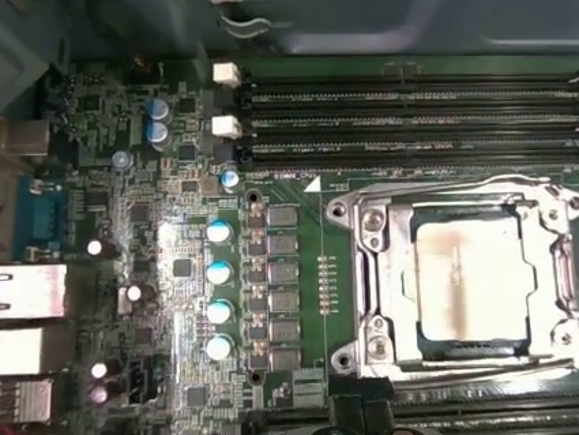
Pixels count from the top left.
[INFO] pixel column 315, row 270 depth estimate: 8 in
[INFO] the cpu at column 476, row 282 depth estimate: 8 in
[INFO] pixel column 481, row 237 depth estimate: 8 in
[INFO] pixel column 563, row 7 depth estimate: 7 in
[INFO] pixel column 320, row 126 depth estimate: 8 in
[INFO] pixel column 0, row 187 depth estimate: 7 in
